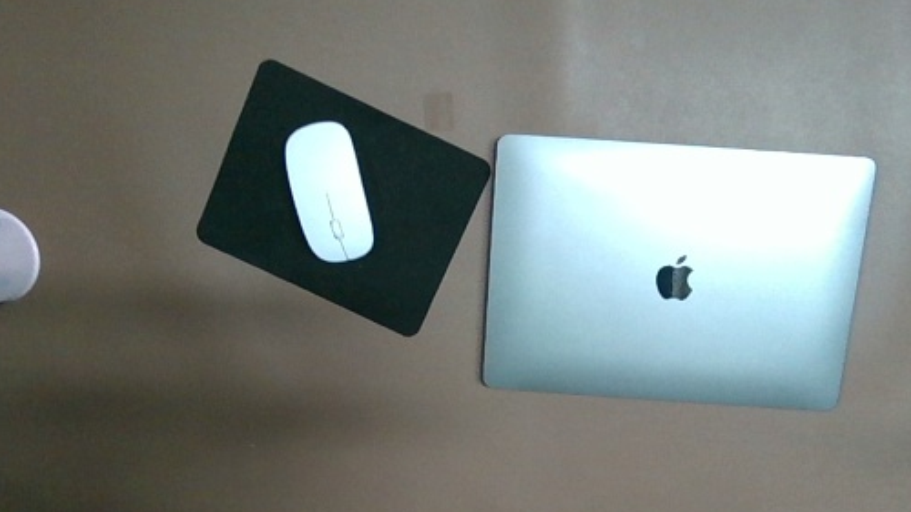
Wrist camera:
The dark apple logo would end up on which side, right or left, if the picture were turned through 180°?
left
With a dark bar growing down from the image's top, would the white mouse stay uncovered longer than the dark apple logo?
no
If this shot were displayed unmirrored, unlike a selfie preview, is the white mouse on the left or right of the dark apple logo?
left
